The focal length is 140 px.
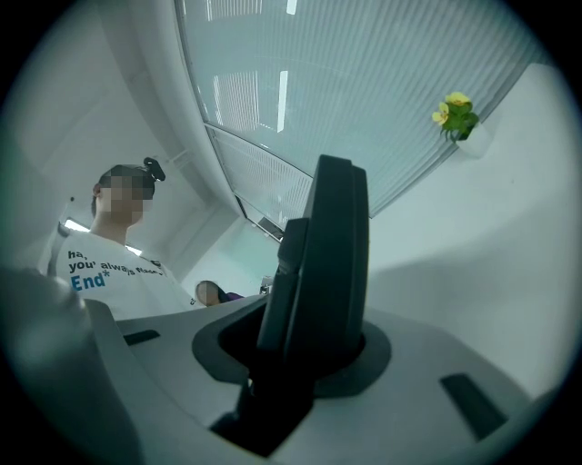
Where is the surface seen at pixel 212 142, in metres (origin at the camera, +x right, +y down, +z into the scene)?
(-0.748, -0.838, 1.067)

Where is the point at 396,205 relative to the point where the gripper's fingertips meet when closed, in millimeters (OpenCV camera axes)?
(458, -159, 393)

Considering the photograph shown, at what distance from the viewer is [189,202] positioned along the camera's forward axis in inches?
91.28

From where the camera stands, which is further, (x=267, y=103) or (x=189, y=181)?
(x=189, y=181)

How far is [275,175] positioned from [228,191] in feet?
3.831

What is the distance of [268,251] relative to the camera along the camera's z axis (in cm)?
249.1

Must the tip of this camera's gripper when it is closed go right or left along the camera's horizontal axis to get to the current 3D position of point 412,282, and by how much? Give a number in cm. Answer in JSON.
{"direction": "right", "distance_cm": 30.4}

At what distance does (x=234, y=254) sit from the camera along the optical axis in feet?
7.911

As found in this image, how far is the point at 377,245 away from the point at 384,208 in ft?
0.726

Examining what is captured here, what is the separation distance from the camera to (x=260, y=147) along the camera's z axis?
79.5cm

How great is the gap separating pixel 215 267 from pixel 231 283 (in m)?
0.439

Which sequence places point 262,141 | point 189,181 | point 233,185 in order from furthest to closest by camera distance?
point 189,181, point 233,185, point 262,141

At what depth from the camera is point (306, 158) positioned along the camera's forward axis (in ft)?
2.226

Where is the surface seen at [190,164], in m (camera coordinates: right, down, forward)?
(-1.693, -1.104, 1.879)

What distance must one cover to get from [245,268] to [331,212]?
8.277 ft

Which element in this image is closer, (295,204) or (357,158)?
(357,158)

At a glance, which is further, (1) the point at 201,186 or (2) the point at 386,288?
(1) the point at 201,186

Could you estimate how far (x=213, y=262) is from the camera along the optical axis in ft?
7.617

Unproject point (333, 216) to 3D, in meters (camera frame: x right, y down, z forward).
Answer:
(0.022, -0.007, 0.071)

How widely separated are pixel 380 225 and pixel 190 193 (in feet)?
9.646

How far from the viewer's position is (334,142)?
524 mm

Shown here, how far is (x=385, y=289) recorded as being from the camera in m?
0.347

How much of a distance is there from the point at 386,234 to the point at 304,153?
0.556m

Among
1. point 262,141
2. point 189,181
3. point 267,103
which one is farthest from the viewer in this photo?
point 189,181

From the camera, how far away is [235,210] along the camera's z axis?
2520 millimetres

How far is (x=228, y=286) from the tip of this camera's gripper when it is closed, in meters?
2.548

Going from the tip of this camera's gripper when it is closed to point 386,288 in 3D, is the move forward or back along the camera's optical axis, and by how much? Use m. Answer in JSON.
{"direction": "forward", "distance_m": 0.235}
